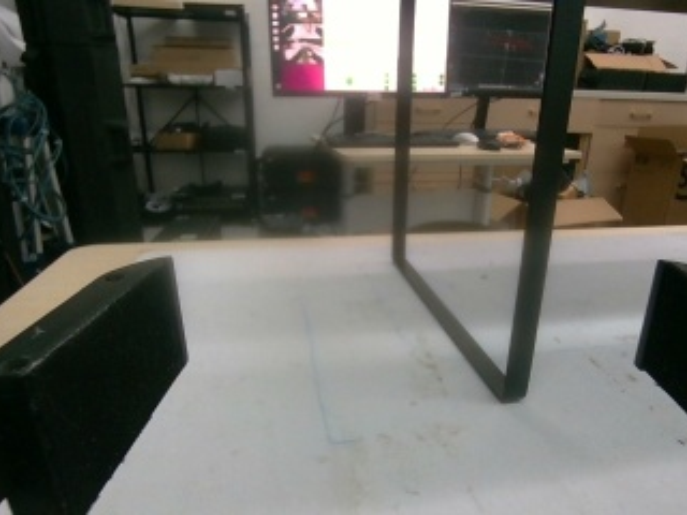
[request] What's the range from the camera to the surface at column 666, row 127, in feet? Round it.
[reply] about 8ft
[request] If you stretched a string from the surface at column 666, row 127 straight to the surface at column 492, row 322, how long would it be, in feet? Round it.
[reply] about 10ft
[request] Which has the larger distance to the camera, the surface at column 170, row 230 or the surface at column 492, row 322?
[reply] the surface at column 170, row 230
